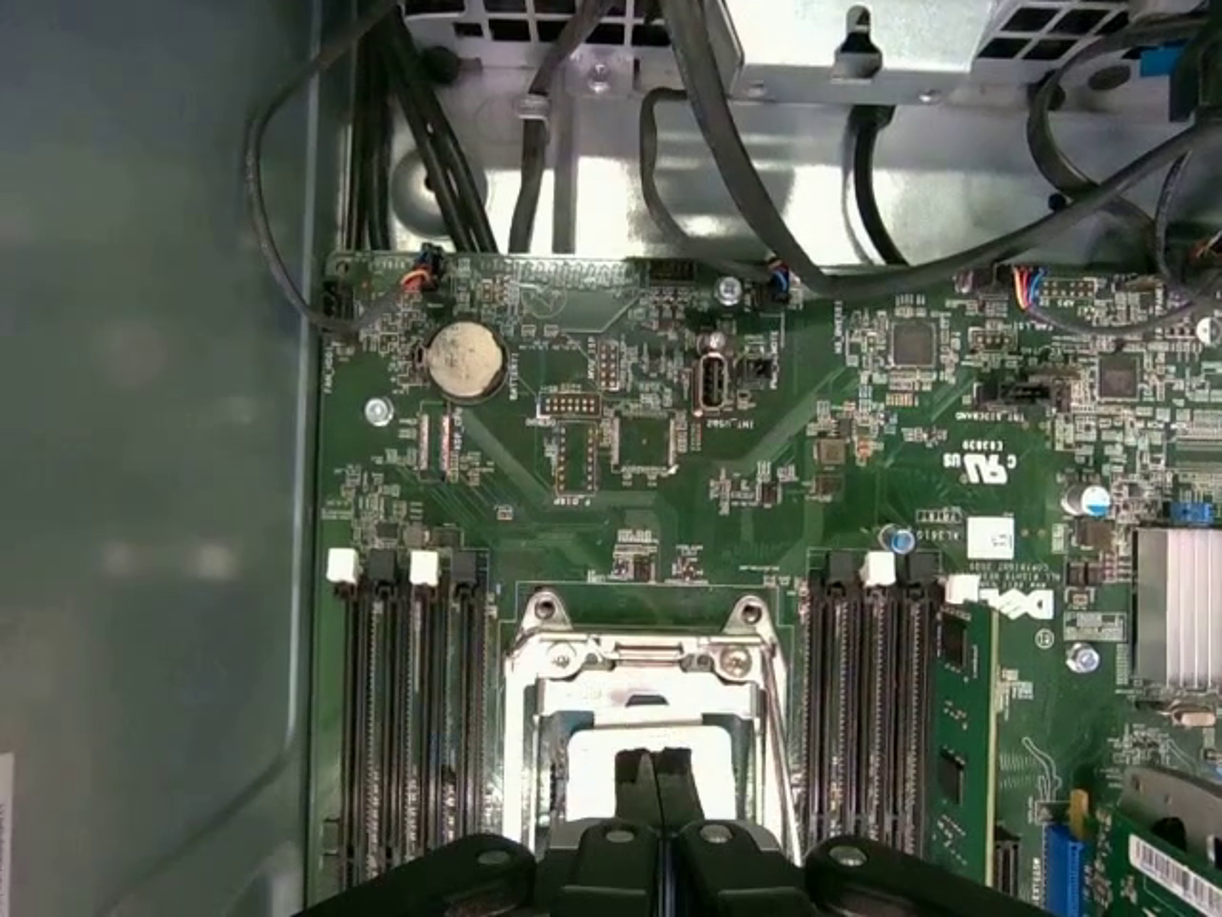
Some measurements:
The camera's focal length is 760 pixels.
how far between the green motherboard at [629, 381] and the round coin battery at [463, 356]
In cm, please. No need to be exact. 5 cm
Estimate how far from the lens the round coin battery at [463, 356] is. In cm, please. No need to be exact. 20 cm
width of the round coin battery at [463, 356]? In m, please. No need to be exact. 0.02 m
